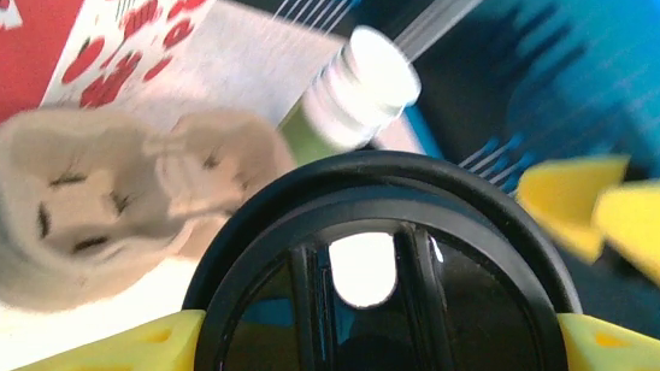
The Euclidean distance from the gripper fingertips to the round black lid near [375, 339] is 6 millimetres.
